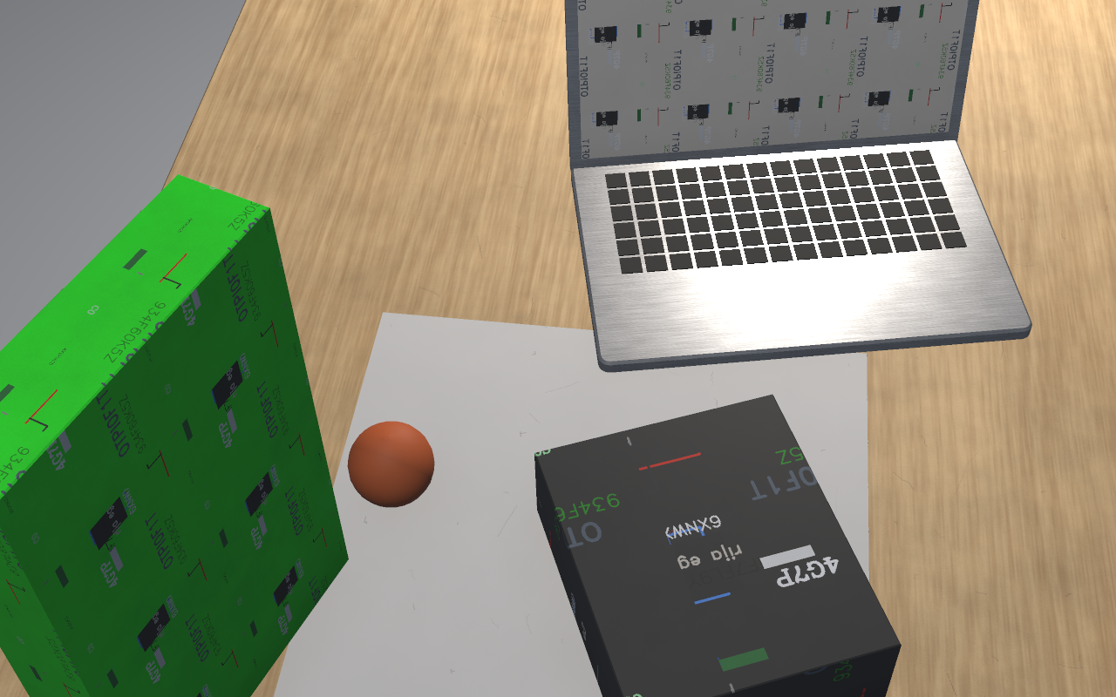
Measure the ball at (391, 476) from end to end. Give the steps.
Real size ≈ 5.6 cm
Opposite edges: (391, 421), (391, 507)
Size in pixels = 507 - 421 = 86 px
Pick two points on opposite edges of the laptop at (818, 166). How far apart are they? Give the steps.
Real size ≈ 31.4 cm
Opposite edges: (572, 187), (961, 155)
Size in pixels = sqrt((961 - 572)^2 + (187 - 155)^2) = 390 px
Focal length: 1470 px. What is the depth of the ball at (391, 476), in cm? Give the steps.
Distance from the camera = focal length * real size / size in pixels = 1470 * 5.6 / 86 = 95.7 cm
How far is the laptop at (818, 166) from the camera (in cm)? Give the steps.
Distance from the camera = focal length * real size / size in pixels = 1470 * 31.4 / 390 = 118.4 cm
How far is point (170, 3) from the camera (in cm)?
271.8
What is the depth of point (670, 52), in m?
1.125
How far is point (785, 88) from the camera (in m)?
1.153
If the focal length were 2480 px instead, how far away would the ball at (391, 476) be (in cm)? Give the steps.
Distance from the camera = focal length * real size / size in pixels = 2480 * 5.6 / 86 = 161.5 cm
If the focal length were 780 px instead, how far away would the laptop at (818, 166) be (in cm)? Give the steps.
Distance from the camera = focal length * real size / size in pixels = 780 * 31.4 / 390 = 62.8 cm
